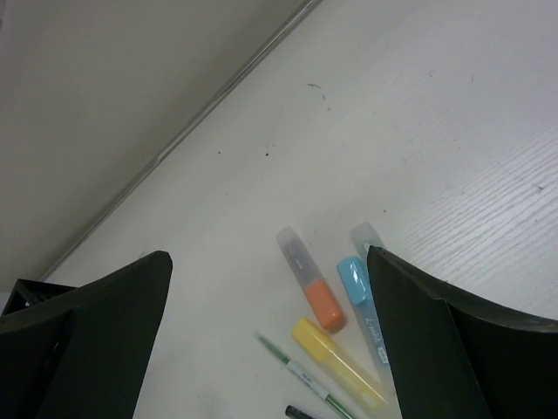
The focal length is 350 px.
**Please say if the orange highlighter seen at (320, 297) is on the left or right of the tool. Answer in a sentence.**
In this image, the orange highlighter seen at (320, 297) sits on the gripper's right.

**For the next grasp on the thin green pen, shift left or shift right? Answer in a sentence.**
With the gripper as reference, the thin green pen sits to the right.

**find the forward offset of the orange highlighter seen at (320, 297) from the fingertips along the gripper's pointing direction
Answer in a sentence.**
In the pointing direction, the distance still to close between the jaws and the orange highlighter seen at (320, 297) is 6.5 centimetres.

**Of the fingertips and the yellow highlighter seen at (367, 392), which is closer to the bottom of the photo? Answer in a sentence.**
The yellow highlighter seen at (367, 392) is closer to the bottom edge than the fingertips.

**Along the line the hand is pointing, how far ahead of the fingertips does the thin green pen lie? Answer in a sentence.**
Ignoring sideways offset, the thin green pen is ahead of the fingertips along the gripper's axis by 1.8 centimetres.

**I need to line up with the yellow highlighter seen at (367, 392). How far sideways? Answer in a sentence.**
Seen from the wrist camera, the yellow highlighter seen at (367, 392) is offset from the fingertips by 7.7 centimetres right.

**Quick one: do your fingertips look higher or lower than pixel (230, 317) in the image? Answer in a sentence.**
In the image, the fingertips appear higher than pixel (230, 317).

